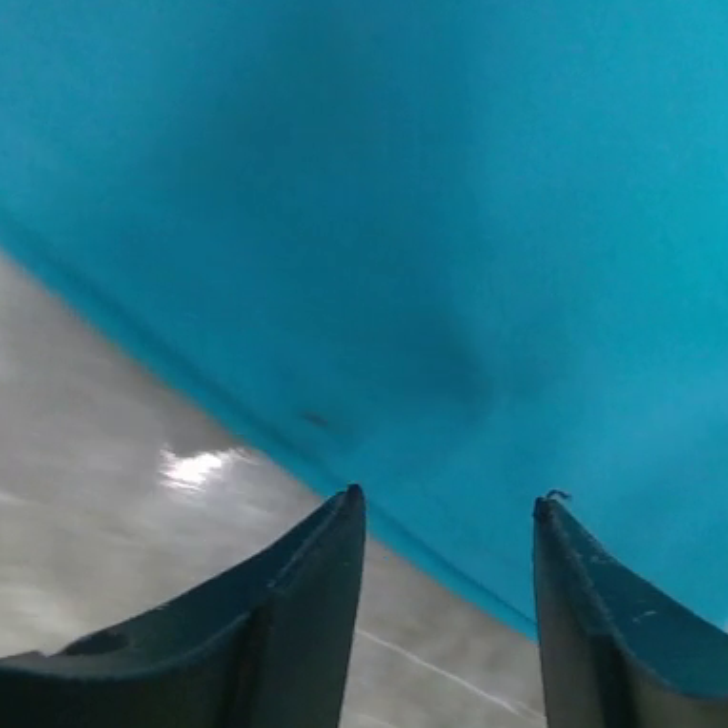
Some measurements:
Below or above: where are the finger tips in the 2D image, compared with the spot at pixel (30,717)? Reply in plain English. The finger tips appear above the spot at pixel (30,717) in the 2D image.
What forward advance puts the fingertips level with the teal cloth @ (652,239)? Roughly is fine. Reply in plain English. The forward offset of the teal cloth @ (652,239) from the gripper's fingertips along the gripper's axis is 6 cm.
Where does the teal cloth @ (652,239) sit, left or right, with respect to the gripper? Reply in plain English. To bring the tool in line with the teal cloth @ (652,239), nudge it right.
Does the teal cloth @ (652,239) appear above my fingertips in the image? Yes.
